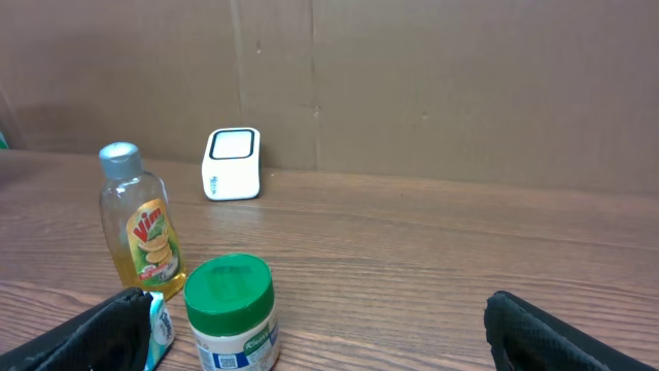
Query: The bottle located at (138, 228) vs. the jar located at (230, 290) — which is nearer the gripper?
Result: The jar
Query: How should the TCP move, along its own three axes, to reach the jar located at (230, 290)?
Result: 72 mm left, 102 mm down, 119 mm forward
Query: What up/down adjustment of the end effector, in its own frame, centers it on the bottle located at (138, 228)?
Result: 93 mm down
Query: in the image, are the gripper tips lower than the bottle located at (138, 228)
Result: Yes
